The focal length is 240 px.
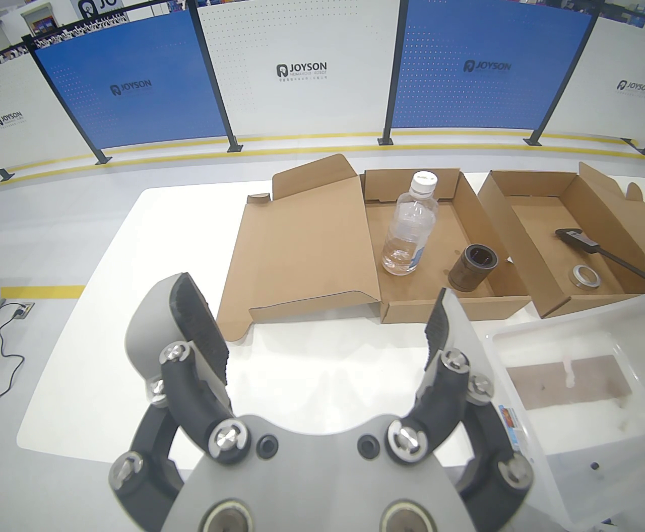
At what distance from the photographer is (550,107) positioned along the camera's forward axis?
196.3 cm

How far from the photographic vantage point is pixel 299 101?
2065 mm

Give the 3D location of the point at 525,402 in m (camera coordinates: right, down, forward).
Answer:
(0.288, 0.174, 0.312)

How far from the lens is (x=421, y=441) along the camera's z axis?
2.29 inches

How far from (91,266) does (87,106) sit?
1738 mm

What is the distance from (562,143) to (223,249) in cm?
330.0

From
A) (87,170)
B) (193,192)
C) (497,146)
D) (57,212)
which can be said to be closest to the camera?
(193,192)

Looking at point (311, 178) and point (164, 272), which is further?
point (311, 178)

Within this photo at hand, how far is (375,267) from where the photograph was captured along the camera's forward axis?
372mm

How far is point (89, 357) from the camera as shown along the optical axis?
14.97 inches

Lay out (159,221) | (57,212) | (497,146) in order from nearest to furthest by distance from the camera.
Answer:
1. (159,221)
2. (57,212)
3. (497,146)

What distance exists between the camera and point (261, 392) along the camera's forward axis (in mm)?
341

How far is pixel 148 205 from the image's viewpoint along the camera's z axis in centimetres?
59.8

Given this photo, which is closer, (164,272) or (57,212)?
(164,272)

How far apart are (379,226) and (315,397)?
0.350m

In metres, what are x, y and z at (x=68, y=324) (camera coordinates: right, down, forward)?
(-0.461, 0.089, 0.418)

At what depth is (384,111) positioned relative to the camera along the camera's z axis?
2113 millimetres

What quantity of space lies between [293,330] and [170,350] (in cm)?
31.2

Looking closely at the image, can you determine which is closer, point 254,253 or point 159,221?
point 254,253

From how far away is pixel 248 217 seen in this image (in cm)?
54.1

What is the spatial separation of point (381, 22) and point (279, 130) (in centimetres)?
114.3

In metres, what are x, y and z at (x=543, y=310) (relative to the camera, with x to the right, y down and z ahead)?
(0.364, 0.053, 0.369)

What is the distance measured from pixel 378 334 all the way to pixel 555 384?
26.0 cm
